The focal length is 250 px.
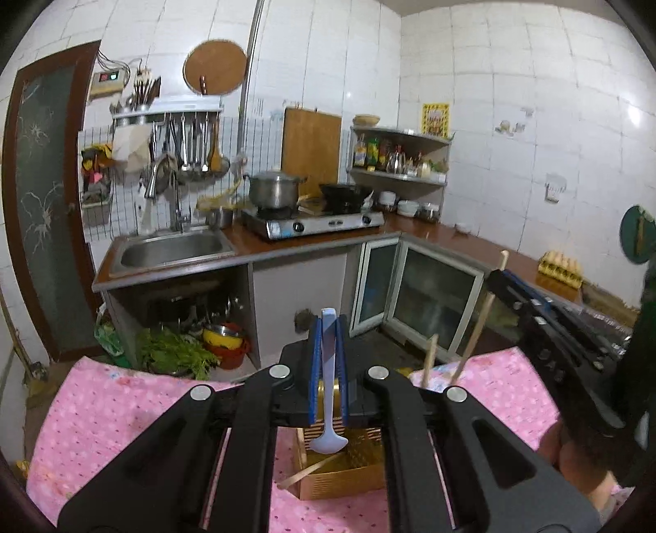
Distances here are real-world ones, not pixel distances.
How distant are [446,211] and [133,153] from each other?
6.533 ft

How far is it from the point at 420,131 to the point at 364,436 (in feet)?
6.813

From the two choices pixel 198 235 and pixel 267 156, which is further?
pixel 267 156

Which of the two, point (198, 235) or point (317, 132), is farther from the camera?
point (317, 132)

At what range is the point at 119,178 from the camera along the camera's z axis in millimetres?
911

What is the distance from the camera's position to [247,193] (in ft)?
4.477

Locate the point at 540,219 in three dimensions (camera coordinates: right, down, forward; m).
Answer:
(1.342, -0.265, 1.156)

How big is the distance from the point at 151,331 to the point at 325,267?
956 millimetres

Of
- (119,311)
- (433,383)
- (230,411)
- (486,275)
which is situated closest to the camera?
(230,411)

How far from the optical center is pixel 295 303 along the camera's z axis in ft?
4.038

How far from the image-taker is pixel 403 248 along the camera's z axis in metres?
1.434

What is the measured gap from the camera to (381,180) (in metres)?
1.883

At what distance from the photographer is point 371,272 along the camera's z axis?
1.408 meters

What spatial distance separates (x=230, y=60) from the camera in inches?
38.70

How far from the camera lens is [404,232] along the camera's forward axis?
4.648 feet

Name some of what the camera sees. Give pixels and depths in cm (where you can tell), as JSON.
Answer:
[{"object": "pale blue spoon", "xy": [328, 410]}, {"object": "pink flowered cloth", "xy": [107, 414]}, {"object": "pot", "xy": [275, 191], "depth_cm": 111.5}, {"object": "loose chopstick", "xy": [304, 472]}, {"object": "sink", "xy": [172, 248], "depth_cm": 92.0}, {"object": "yellow utensil holder", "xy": [340, 472], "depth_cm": 16.8}]

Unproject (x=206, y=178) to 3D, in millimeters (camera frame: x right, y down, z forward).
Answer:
(-644, -441, 1183)

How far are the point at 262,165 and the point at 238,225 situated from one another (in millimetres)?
411
